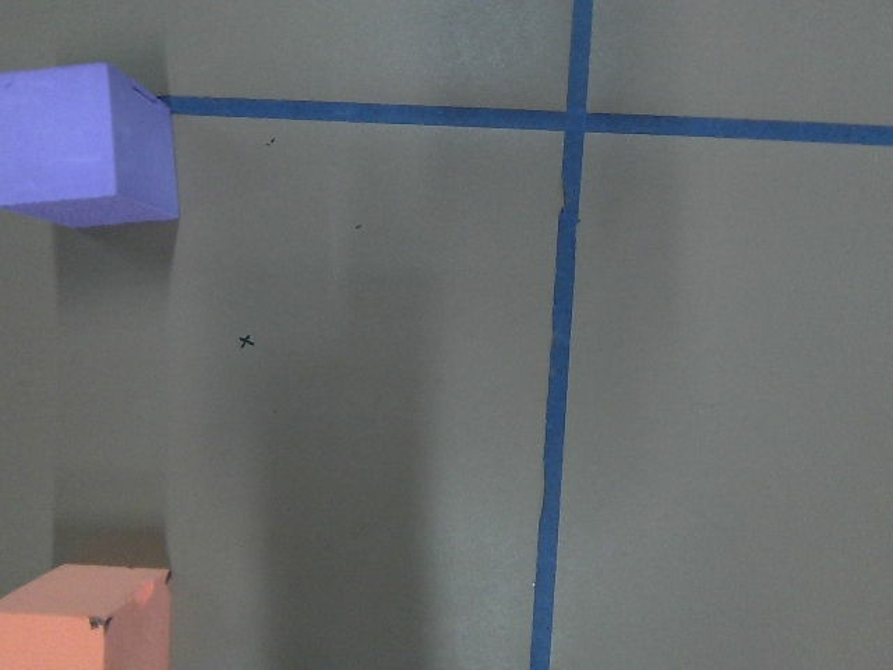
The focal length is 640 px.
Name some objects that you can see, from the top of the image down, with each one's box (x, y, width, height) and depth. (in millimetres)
- purple cube: [0, 63, 179, 165]; 284 mm
- orange cube: [0, 564, 170, 106]; 284 mm

